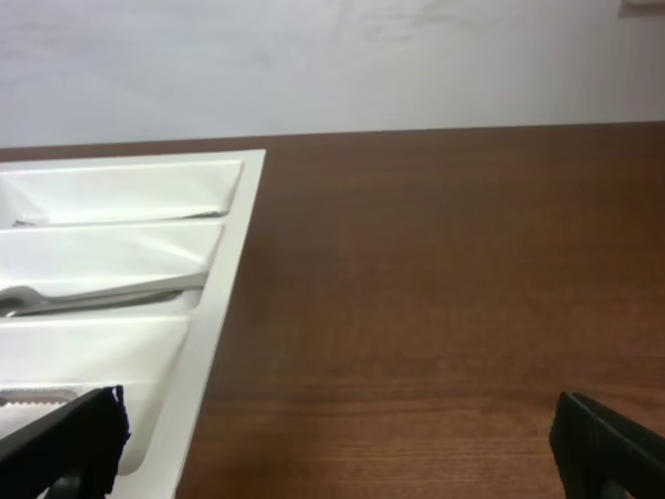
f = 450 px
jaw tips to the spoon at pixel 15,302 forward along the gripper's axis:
8.8 inches
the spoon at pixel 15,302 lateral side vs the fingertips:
Left
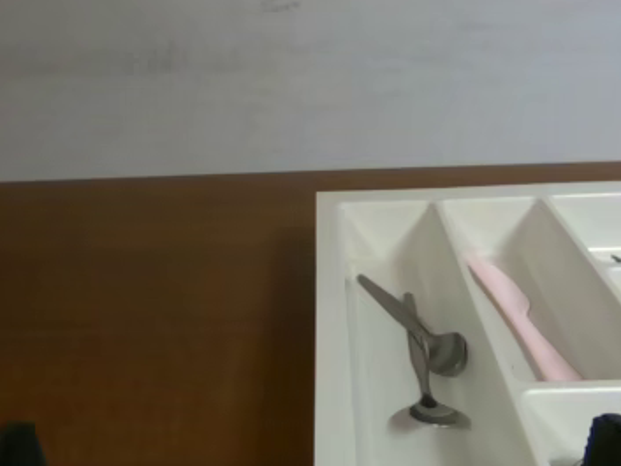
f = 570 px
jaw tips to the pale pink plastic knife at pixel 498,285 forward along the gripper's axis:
11.2 inches
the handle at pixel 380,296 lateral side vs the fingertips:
Right
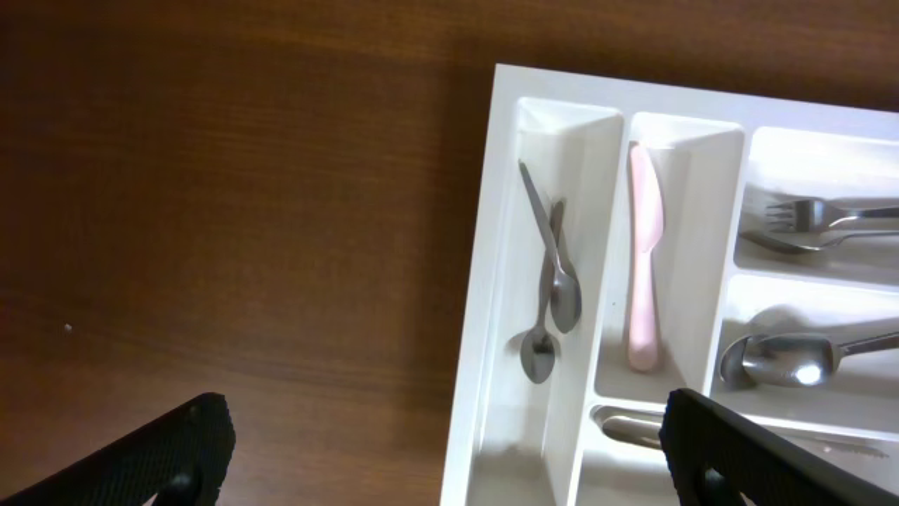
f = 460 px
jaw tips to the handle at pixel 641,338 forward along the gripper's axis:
8.7 inches
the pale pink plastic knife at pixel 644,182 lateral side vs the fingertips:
Right
